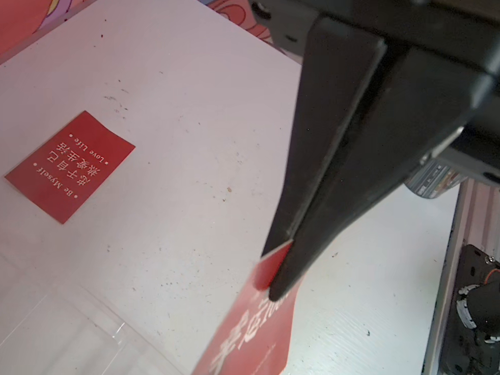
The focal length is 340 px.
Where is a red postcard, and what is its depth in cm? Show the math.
Pixel: (67, 168)
Edge pixels: (32, 201), (104, 126)
Size in pixels = sqrt((104 - 32)**2 + (201 - 126)**2) = 104 px
True size ~ 14.2 cm
Depth = focal length * true size / size in pixels = 340 * 14.2 / 104 = 46.4 cm
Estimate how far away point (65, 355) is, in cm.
35.8
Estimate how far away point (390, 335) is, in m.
0.445
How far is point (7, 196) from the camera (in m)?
0.422
